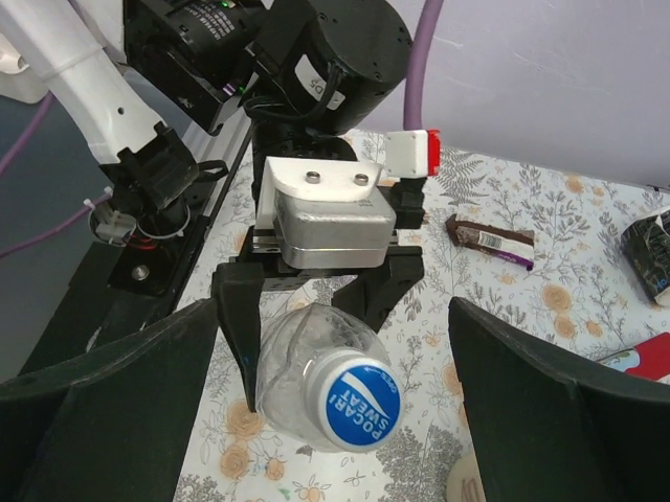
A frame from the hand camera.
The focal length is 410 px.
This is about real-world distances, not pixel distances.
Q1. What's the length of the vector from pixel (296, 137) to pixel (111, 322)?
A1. About 0.348 metres

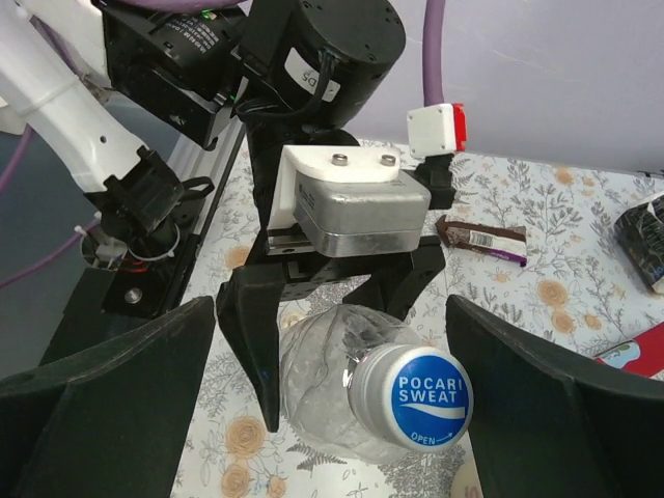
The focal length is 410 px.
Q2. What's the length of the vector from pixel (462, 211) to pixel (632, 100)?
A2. About 0.311 metres

